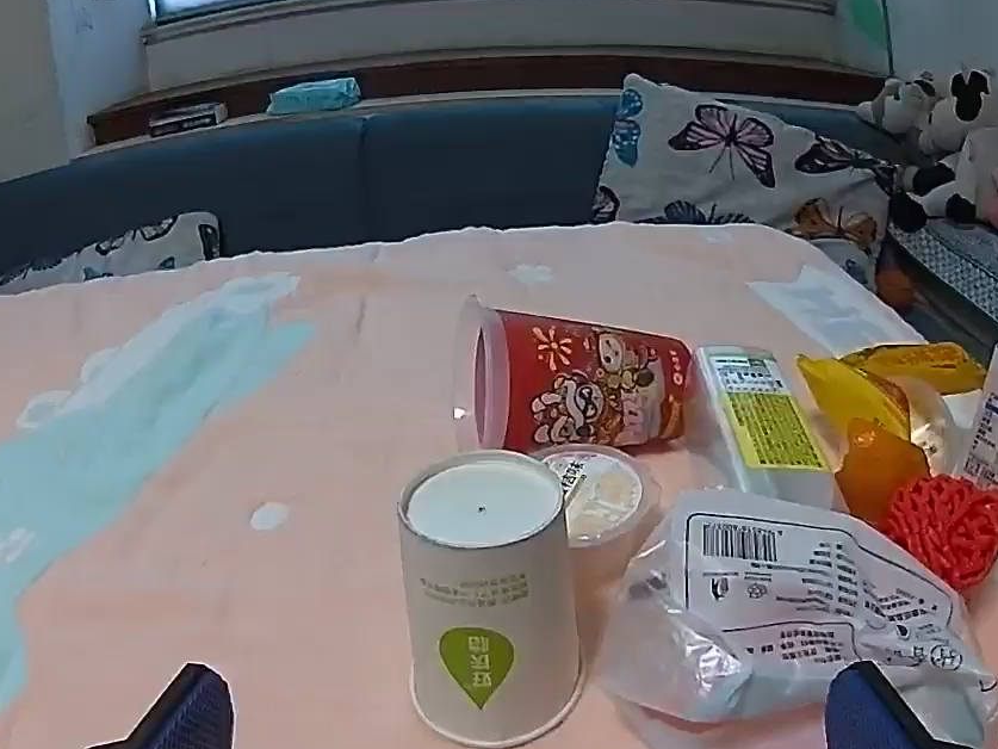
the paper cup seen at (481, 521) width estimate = 5 cm
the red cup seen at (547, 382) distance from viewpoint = 34 cm
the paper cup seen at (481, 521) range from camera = 22 cm
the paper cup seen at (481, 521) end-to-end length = 10 cm
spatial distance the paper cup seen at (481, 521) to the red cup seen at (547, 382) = 13 cm
